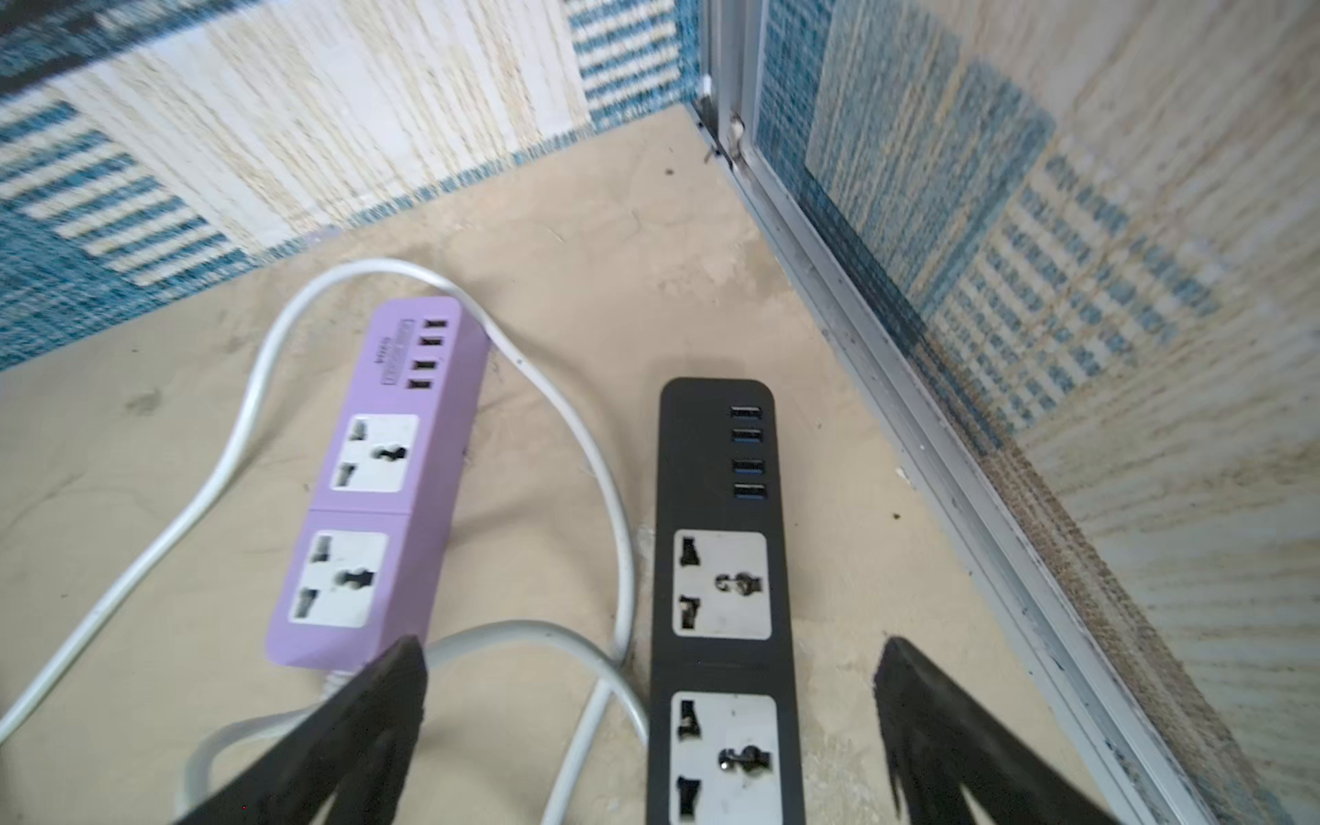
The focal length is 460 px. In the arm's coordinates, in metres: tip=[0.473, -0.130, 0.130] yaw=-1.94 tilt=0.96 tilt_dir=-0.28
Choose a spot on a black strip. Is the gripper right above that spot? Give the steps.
Black strip: at (722, 571)
Spot straight below the gripper: (682, 673)
Error right in the picture ≈ 0.016 m
Error up in the picture ≈ 0.031 m
Picture right, in the arm's axes = (cos(yaw), sin(yaw)) = (cos(-1.94), sin(-1.94)) = (-0.361, -0.933)
Picture up, in the arm's axes = (-sin(yaw), cos(yaw)) = (0.933, -0.361)
Move = error right × picture right + error up × picture up = 0.016 × (-0.361, -0.933) + 0.031 × (0.933, -0.361) = (0.023, -0.026) m
New position = tip + move = (0.473, -0.130) + (0.023, -0.026) = (0.496, -0.156) m
Length of the move = √(0.023² + (-0.026)²) = 0.035 m
Lined up (within 0.02 m)? 0.035 ≥ 0.02, so no
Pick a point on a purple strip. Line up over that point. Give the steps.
Purple strip: at (377, 485)
Spot straight below the gripper: (682, 673)
Error right in the picture ≈ -0.129 m
Error up in the picture ≈ 0.066 m
Picture right, in the arm's axes = (cos(yaw), sin(yaw)) = (cos(-1.94), sin(-1.94)) = (-0.361, -0.933)
Picture up, in the arm's axes = (-sin(yaw), cos(yaw)) = (0.933, -0.361)
Move = error right × picture right + error up × picture up = -0.129 × (-0.361, -0.933) + 0.066 × (0.933, -0.361) = (0.108, 0.097) m
New position = tip + move = (0.473, -0.130) + (0.108, 0.097) = (0.581, -0.033) m
Length of the move = √(0.108² + 0.097²) = 0.145 m
Lined up to begin with (within 0.02 m)? 0.145 ≥ 0.02, so no
